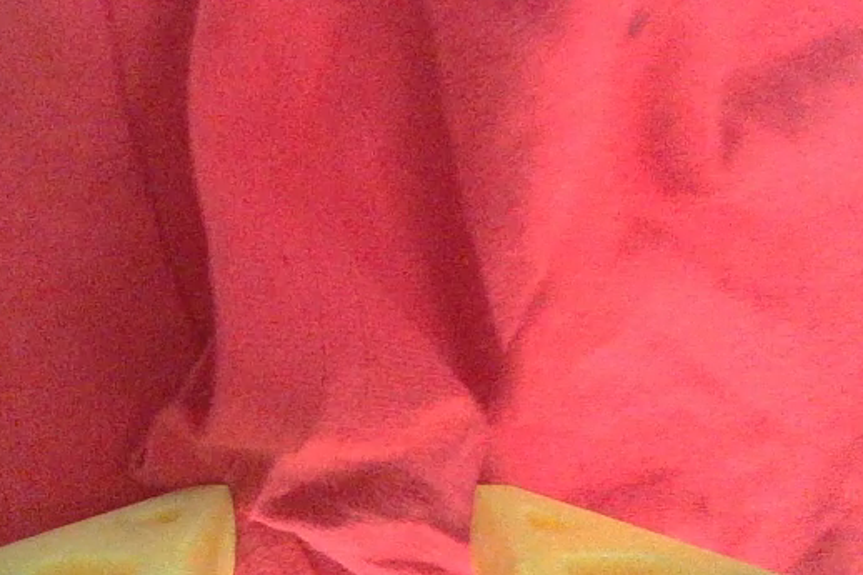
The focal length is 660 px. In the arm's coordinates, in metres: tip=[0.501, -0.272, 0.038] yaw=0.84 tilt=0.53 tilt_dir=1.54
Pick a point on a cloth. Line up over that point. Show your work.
Cloth: pixel (352, 200)
Going straight down, the gripper lands at: (343, 512)
Offset right in the picture ≈ 0.004 m
Offset up in the picture ≈ 0.045 m
Picture right, in the arm's axes = (cos(yaw), sin(yaw)) = (cos(0.84), sin(0.84)) = (0.667, 0.745)
Picture up, in the arm's axes = (-sin(yaw), cos(yaw)) = (-0.745, 0.667)
Move = offset right × picture right + offset up × picture up = 0.004 × (0.667, 0.745) + 0.045 × (-0.745, 0.667) = (-0.031, 0.033) m
Goal = tip + move = (0.501, -0.272) + (-0.031, 0.033) = (0.470, -0.239) m
Distance to move = √((-0.031)² + 0.033²) = 0.045 m
Lined up before the move (within 0.02 m)? 0.045 ≥ 0.02, so no
